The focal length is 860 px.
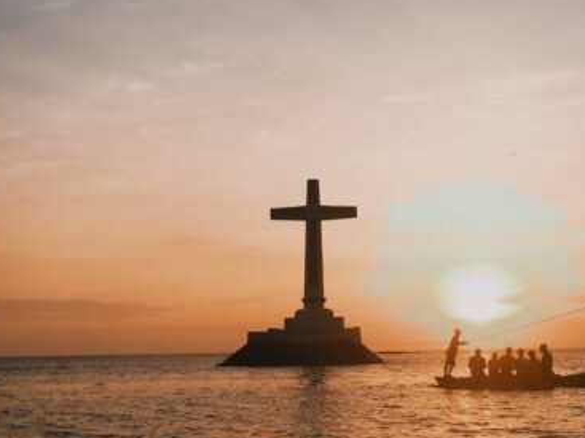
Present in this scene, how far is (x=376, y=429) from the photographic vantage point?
33051 millimetres

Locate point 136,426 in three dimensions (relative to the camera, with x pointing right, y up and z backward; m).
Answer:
(-6.85, -9.21, -38.79)

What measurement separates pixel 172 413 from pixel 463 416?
16321 mm

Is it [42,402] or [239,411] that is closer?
[239,411]

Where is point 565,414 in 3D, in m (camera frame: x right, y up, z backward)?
(11.85, -8.56, -36.33)

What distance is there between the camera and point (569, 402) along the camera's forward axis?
43.5m

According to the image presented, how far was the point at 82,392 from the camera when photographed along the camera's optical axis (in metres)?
72.8

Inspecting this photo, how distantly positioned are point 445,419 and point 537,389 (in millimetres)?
17669

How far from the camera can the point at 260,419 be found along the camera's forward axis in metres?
39.1

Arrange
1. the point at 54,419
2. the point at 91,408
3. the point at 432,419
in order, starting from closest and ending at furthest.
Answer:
the point at 432,419, the point at 54,419, the point at 91,408

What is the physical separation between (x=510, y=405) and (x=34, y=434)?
22.5 m

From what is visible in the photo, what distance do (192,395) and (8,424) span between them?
22.4 m

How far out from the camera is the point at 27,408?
53347mm

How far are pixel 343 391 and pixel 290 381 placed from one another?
56.1 ft

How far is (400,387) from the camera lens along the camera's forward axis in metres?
65.7

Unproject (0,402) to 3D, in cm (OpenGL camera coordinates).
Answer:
(-1988, -1264, -6109)

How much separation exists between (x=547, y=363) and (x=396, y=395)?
10.1m

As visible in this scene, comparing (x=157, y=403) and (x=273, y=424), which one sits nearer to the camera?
(x=273, y=424)

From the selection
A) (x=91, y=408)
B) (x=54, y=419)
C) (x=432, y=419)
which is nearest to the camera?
(x=432, y=419)

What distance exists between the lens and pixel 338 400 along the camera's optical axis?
5081 centimetres

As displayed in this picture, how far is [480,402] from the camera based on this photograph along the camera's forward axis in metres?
45.7

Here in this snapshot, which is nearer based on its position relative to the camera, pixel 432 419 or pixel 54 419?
pixel 432 419

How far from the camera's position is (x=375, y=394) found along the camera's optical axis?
5739 centimetres
